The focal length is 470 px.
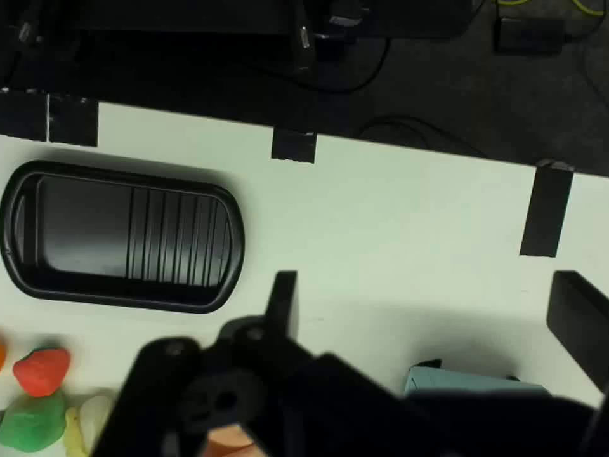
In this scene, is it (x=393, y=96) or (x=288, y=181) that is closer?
(x=288, y=181)

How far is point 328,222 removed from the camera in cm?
56.0

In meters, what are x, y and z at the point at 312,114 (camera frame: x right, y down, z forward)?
(0.024, -0.326, 1.334)

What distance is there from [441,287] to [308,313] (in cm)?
17.4

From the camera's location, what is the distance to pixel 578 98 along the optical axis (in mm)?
1367

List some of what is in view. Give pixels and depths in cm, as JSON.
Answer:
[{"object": "black grill pan", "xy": [119, 237], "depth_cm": 54.8}, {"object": "banana", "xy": [73, 433], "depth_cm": 56.0}, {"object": "pear", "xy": [33, 424], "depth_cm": 54.2}]

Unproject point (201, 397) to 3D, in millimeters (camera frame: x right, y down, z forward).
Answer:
(-24, 40, 111)

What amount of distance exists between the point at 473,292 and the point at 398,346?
0.399 feet

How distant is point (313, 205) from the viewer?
0.554 meters

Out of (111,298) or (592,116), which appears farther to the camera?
(592,116)

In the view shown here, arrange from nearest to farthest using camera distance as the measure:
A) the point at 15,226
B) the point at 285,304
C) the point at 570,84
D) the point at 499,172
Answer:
the point at 285,304, the point at 15,226, the point at 499,172, the point at 570,84

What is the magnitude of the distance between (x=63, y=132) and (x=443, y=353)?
0.529 m

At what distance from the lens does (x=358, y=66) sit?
51.67 inches

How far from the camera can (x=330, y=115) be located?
4.388 ft

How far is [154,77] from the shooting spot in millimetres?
1285

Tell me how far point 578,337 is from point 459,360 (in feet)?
1.697

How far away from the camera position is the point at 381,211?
0.560 meters

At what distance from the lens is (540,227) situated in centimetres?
57.7
